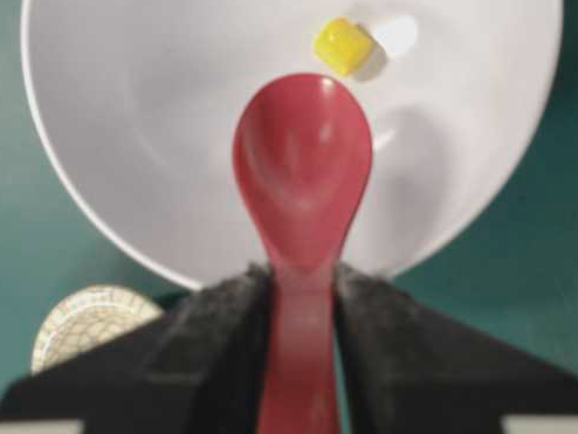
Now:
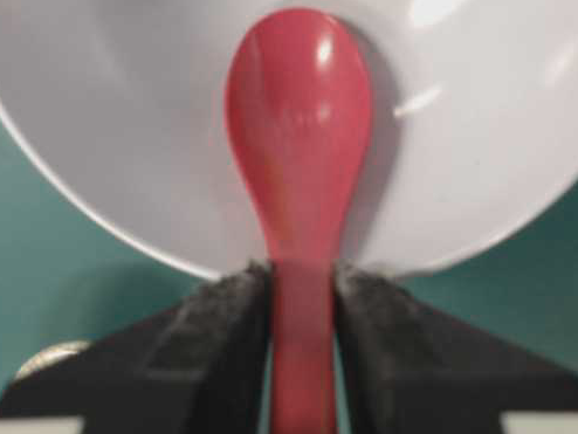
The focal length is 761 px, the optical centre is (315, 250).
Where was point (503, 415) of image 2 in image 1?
on the gripper
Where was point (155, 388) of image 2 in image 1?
on the gripper
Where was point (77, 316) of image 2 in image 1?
[109, 257]
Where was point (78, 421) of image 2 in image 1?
on the gripper
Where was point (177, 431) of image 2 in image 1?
on the gripper
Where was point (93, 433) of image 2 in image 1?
on the gripper
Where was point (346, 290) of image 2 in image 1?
on the gripper
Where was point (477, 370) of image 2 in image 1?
on the gripper
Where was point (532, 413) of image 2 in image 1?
on the gripper
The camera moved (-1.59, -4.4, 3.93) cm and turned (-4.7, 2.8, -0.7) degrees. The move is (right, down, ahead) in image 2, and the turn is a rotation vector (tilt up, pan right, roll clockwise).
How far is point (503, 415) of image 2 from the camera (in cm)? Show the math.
Same point in image 1: it moves with the camera, so can't triangulate
Estimated depth ~ 7.8 cm
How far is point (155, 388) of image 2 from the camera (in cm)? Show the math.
Same point in image 1: it moves with the camera, so can't triangulate
Estimated depth ~ 8.3 cm
